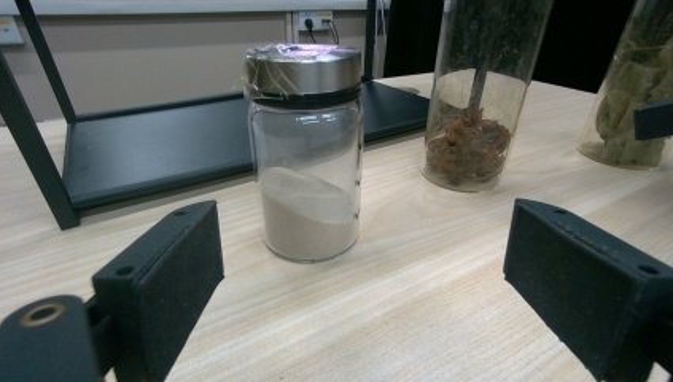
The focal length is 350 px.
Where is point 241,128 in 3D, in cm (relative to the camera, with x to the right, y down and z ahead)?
(-9.7, -6.4, 34.7)

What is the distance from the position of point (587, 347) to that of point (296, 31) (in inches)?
67.02

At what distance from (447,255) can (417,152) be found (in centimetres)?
14.8

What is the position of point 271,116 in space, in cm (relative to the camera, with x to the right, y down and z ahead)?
(-2.9, -3.3, 15.3)

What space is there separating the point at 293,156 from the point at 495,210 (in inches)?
6.15

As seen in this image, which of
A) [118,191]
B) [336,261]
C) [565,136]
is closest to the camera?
[336,261]

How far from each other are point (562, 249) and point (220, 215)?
19.9cm

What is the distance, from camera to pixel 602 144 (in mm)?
308

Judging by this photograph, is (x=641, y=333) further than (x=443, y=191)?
No

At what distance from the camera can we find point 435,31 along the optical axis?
144.9 cm

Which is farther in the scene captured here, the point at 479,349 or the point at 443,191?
the point at 443,191

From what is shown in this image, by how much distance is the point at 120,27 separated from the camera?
1272 millimetres

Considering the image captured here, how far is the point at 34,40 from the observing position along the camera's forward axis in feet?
1.02

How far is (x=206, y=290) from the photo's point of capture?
0.283ft

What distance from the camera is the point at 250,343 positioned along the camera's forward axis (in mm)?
146

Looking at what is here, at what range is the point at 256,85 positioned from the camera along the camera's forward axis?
14.9 cm

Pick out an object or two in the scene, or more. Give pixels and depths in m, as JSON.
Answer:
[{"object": "steel-lid jar", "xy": [307, 152], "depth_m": 0.157}]

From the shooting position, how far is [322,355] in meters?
0.14
